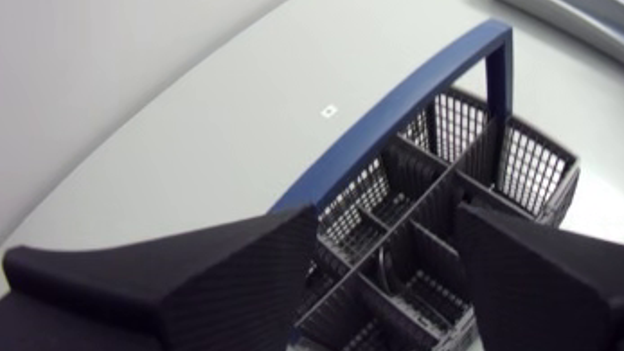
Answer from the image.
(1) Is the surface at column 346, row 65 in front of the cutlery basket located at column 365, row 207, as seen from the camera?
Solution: no
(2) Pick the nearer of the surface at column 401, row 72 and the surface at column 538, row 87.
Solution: surface at column 538, row 87
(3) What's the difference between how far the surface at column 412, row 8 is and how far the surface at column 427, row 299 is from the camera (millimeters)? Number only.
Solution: 238
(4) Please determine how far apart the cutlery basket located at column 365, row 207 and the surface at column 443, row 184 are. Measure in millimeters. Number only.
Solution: 100
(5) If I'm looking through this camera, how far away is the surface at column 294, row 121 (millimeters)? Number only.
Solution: 503
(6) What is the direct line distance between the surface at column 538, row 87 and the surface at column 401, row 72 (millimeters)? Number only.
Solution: 174
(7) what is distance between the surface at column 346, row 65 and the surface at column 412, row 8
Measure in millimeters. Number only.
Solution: 154
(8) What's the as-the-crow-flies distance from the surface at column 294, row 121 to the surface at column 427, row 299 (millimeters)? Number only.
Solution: 273
